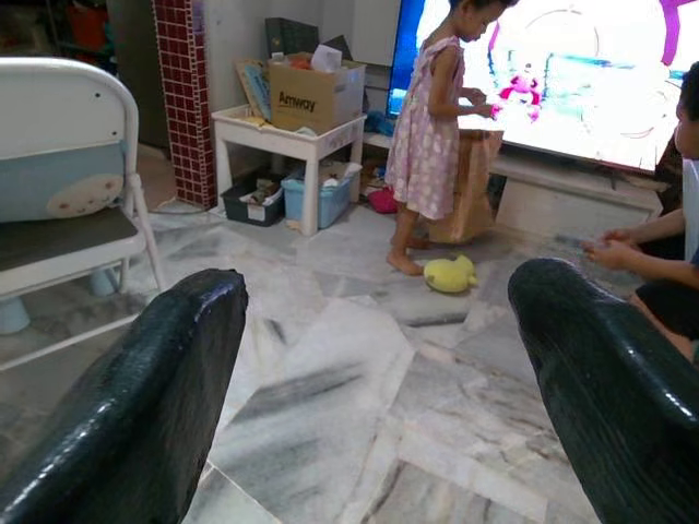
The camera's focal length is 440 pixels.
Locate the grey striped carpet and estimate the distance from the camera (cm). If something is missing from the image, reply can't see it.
can't see it
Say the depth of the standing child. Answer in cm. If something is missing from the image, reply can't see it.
137.8 centimetres or so.
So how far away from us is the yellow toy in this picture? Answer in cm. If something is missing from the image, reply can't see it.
Depth: 151.0 centimetres.
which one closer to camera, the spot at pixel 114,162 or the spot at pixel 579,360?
The spot at pixel 579,360, by the look of it.
